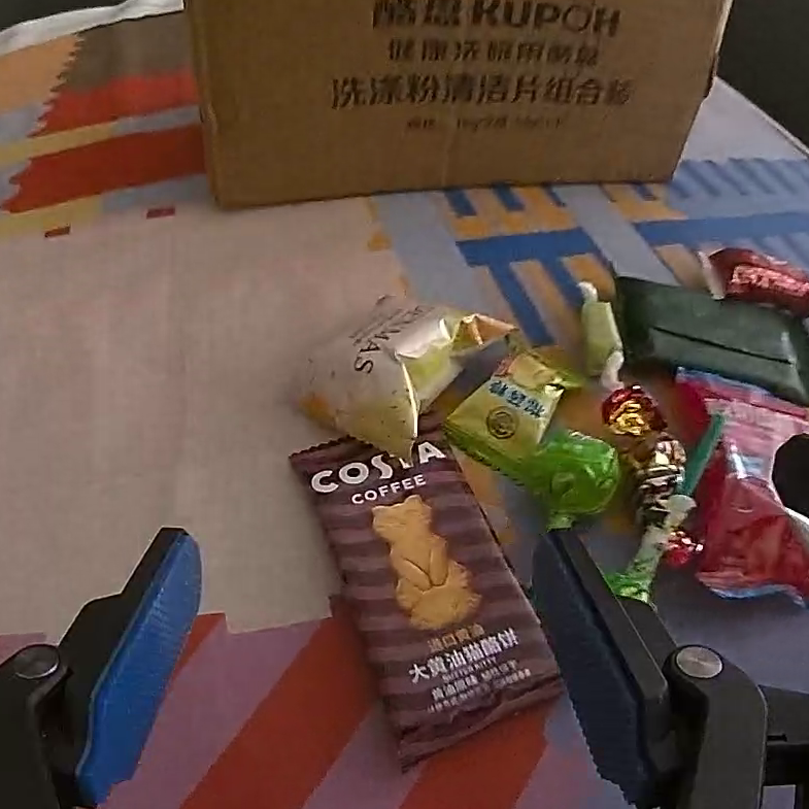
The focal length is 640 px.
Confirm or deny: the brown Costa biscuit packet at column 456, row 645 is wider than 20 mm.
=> yes
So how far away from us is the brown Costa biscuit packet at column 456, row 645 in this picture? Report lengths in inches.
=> 5.4 in
